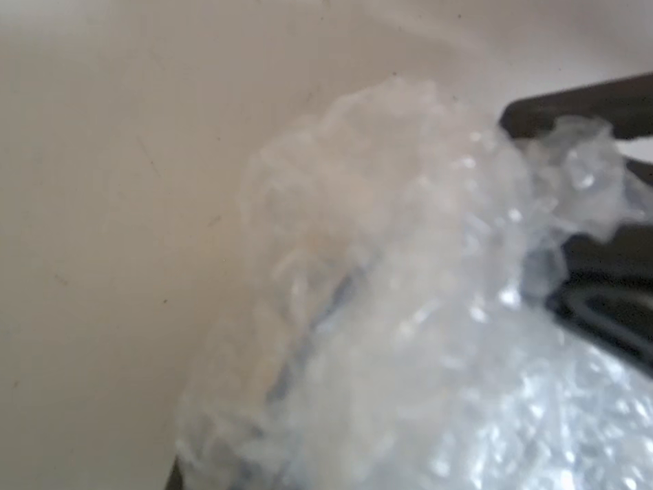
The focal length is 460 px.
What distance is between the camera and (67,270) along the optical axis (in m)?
0.091

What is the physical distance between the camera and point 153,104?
0.096m

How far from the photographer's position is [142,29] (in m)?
0.091

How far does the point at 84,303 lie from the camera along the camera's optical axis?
3.72 inches

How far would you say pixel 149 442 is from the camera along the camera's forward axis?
11.2 cm

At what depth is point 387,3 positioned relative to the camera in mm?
137

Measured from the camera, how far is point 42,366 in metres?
0.091

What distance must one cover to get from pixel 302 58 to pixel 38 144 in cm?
6.9

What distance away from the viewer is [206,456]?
73 mm

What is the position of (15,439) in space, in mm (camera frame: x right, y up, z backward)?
(-65, -38, -91)

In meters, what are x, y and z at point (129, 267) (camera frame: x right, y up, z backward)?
(-0.045, -0.005, -0.099)

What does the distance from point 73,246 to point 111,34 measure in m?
0.043

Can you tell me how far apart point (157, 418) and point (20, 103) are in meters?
0.075

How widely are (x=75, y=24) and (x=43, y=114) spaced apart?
19 mm

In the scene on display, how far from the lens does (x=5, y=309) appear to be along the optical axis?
0.084 metres

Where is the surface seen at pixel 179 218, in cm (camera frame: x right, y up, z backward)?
(-3.5, 0.6, -10.5)

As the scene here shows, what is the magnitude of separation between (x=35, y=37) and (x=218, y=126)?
4.4 centimetres
